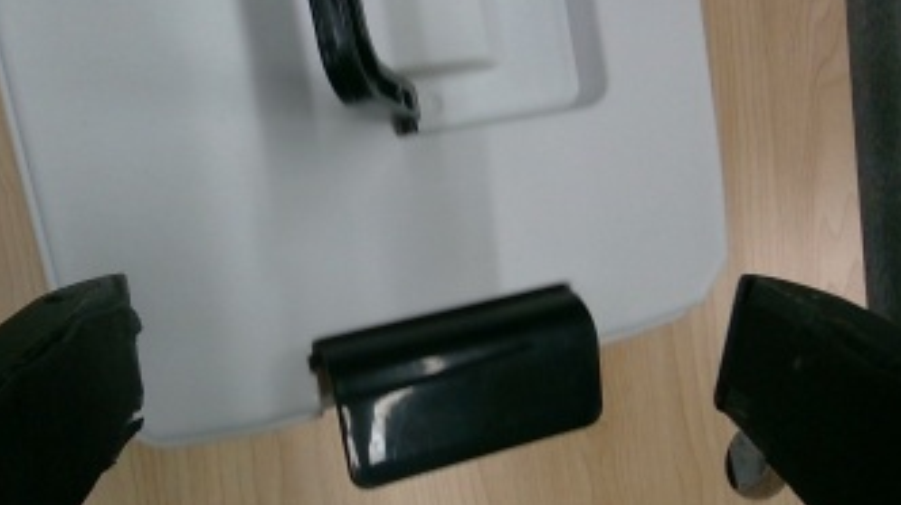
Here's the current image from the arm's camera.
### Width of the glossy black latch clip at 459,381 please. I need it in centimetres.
about 3.6 centimetres

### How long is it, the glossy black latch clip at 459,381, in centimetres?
about 6.6 centimetres

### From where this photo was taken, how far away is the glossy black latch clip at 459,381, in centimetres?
about 13.9 centimetres

